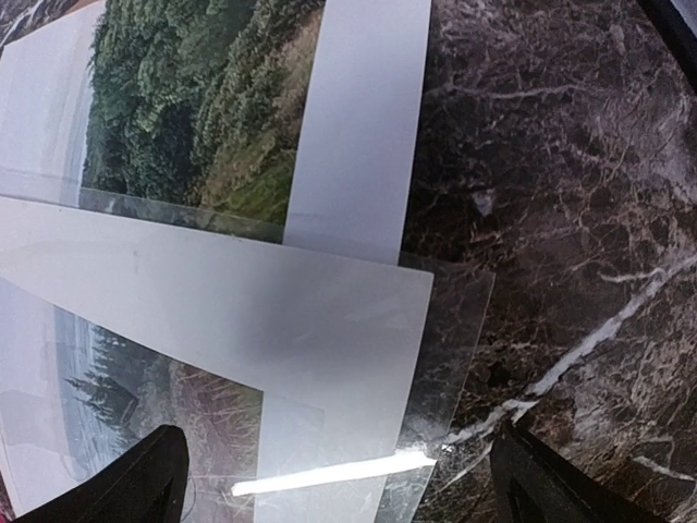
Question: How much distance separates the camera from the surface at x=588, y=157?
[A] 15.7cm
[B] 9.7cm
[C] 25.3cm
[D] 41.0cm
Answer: B

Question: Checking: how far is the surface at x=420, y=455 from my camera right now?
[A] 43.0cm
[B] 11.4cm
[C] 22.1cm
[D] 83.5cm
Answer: B

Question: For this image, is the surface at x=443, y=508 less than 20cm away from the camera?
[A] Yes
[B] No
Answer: A

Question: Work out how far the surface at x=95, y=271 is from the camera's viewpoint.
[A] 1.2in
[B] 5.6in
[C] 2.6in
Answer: B

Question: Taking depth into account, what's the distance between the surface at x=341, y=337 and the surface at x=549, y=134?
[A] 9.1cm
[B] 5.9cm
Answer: A

